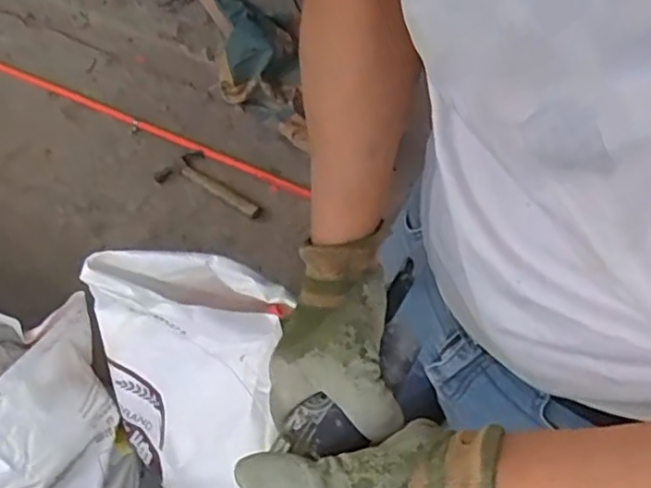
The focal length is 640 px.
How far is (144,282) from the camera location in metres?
0.748

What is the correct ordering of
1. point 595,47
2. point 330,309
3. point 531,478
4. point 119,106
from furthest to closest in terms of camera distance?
1. point 119,106
2. point 330,309
3. point 531,478
4. point 595,47

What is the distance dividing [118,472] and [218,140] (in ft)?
3.298

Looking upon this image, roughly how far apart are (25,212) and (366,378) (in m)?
1.310

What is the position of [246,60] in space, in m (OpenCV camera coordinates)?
(-0.200, -0.440, 1.553)

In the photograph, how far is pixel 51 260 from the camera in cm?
141.6

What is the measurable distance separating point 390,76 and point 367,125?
0.034m

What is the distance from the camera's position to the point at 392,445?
1.269ft

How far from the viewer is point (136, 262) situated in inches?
27.54

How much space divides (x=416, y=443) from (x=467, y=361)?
223 mm

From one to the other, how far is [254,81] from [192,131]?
0.757 feet

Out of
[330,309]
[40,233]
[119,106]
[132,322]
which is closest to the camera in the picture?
[330,309]

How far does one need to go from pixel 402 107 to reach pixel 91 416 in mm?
605

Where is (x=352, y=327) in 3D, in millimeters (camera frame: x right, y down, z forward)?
(15, 54, 405)

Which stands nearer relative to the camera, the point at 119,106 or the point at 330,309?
the point at 330,309

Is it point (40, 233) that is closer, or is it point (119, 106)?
point (40, 233)

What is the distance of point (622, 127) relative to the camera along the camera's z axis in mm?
235

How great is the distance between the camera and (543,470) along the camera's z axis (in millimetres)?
351

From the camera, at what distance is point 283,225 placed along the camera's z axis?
5.143 feet

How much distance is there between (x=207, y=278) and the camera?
2.450 feet

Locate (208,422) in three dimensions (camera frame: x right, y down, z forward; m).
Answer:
(-0.152, 0.229, 0.790)

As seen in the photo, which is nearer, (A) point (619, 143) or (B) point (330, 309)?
(A) point (619, 143)

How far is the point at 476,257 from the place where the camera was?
0.390m
